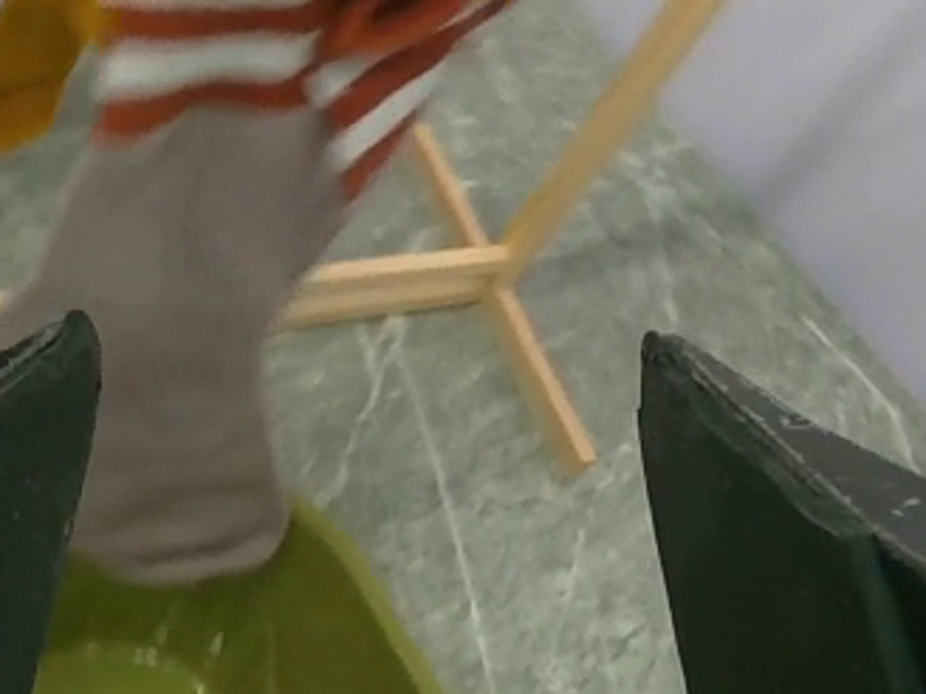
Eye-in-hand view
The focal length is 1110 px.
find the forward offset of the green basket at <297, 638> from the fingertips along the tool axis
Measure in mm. approximately 63 mm
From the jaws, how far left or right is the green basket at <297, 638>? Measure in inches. left: 1.5 in
